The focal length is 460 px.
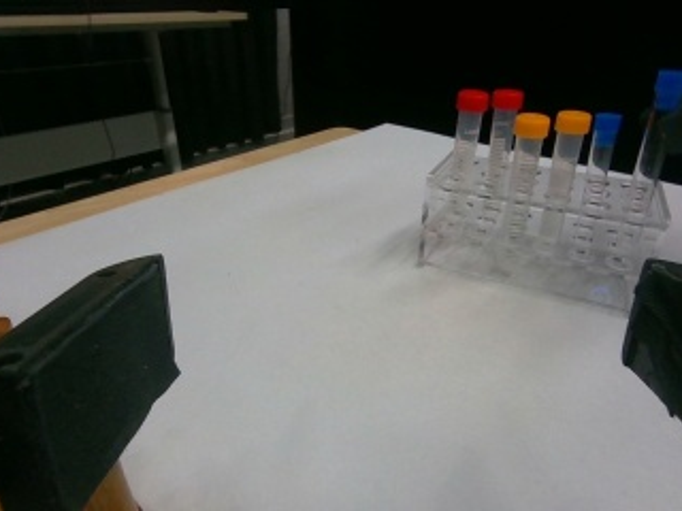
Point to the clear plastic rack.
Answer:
(542, 241)

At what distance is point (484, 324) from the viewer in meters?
0.30

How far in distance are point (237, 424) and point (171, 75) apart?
7.529 ft

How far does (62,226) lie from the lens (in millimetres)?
423

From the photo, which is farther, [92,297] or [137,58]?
[137,58]

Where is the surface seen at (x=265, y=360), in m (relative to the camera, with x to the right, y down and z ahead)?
(-0.044, 0.061, 0.271)

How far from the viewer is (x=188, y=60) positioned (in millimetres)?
2223

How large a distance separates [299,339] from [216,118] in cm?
239.0

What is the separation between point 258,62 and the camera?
8.281 ft

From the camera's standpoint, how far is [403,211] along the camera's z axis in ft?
1.49

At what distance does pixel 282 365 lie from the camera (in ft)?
0.88

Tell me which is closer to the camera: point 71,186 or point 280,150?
point 280,150

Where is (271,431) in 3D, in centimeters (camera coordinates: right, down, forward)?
(-3.4, 8.6, 22.7)

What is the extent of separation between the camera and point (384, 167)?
1.853ft

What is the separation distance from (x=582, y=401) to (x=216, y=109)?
2.48 metres

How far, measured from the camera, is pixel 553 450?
21.6 centimetres

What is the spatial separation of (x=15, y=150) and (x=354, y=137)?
1359 mm

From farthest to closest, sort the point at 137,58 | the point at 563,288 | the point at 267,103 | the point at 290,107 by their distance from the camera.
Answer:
the point at 290,107 > the point at 267,103 > the point at 137,58 > the point at 563,288
